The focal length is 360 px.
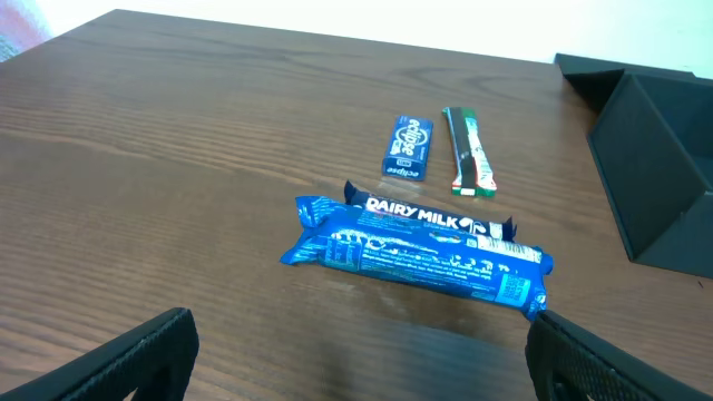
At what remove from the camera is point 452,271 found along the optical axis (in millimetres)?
239

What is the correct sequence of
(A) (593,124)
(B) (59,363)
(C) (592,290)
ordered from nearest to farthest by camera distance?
(B) (59,363) → (C) (592,290) → (A) (593,124)

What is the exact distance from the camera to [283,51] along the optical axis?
0.540m

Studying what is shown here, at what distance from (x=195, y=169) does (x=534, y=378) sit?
13.08 inches

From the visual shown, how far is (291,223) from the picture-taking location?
0.995 feet

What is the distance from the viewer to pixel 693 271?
280 mm

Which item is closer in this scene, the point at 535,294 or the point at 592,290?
the point at 535,294

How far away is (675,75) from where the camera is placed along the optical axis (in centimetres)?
53.1

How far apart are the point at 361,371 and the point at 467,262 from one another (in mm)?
96

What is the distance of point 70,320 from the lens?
0.234 metres

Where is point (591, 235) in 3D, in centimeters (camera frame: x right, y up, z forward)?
(19.8, -2.9, 30.7)

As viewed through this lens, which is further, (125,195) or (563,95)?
(563,95)

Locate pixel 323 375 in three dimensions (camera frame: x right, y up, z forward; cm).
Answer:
(-2.2, -10.5, 21.7)

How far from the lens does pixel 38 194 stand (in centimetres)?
31.3

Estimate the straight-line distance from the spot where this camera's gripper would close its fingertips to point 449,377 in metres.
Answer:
0.155

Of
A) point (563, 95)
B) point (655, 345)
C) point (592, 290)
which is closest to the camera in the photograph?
point (655, 345)

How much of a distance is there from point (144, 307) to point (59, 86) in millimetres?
371

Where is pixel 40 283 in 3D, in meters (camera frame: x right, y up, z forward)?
(-0.225, -0.058, 0.252)

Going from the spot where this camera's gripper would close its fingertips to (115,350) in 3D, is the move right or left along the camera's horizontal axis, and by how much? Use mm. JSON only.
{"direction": "left", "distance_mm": 46}

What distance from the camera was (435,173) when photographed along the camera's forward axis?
35.6cm

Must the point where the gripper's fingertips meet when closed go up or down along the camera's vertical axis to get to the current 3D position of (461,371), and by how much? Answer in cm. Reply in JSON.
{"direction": "down", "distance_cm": 7.1}

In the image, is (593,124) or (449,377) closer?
(449,377)

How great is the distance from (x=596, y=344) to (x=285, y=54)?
1.796ft

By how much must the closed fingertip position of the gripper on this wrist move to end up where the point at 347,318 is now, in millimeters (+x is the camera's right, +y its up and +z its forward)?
(-8, -45, 149)

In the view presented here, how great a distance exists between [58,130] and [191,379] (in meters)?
0.330

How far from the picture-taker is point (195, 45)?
1.788 ft

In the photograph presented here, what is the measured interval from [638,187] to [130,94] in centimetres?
54.2
